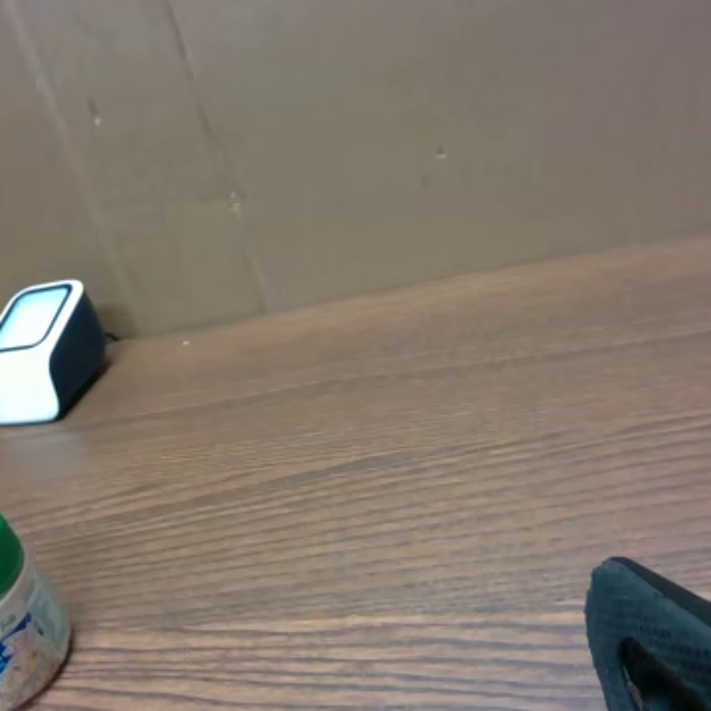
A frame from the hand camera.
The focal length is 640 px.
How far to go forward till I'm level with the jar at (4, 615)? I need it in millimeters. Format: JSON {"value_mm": 141}
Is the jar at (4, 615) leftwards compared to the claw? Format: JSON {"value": true}
